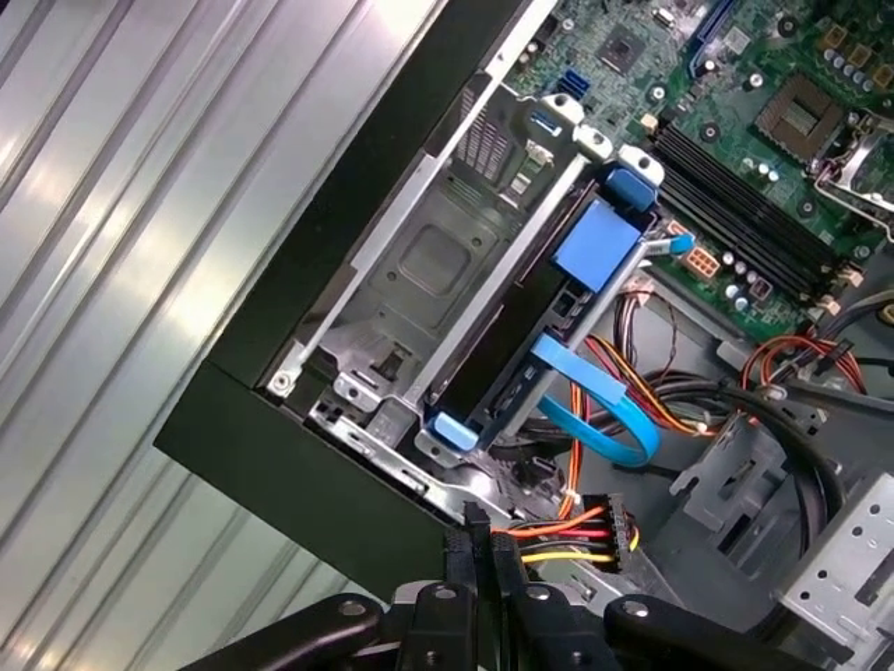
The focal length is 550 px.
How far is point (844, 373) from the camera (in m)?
0.298
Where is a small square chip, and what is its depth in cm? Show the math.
Location: (802, 115)
Opposite edges: (779, 146), (822, 91)
Span in the image = √((822 − 779)² + (146 − 91)²) = 70 px
Actual span ≈ 4.0 cm
Distance from the camera = focal length × actual span ÷ span in the image = 550 × 4.0 ÷ 70 = 31.4 cm
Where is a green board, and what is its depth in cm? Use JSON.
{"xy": [749, 48], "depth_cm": 32.2}
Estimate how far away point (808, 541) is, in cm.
22.9
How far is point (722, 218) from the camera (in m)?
0.323
